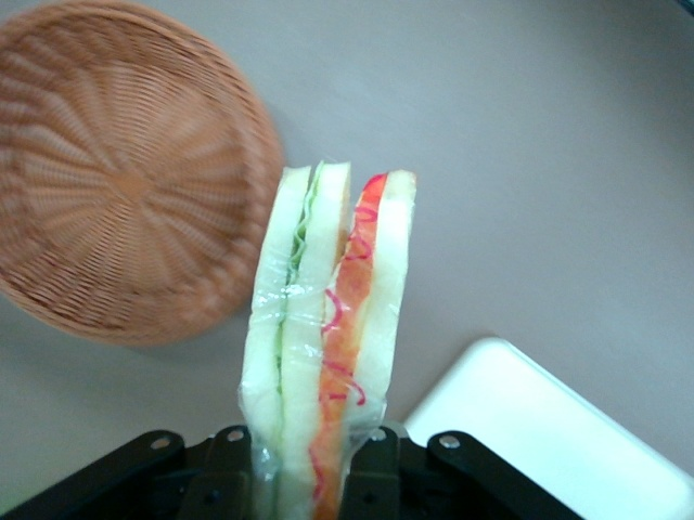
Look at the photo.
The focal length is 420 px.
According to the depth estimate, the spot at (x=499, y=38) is 39.5 centimetres from the camera.
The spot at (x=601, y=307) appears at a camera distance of 46.3 centimetres.
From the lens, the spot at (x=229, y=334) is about 45.2 centimetres away.
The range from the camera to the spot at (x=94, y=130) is 39.2 centimetres.
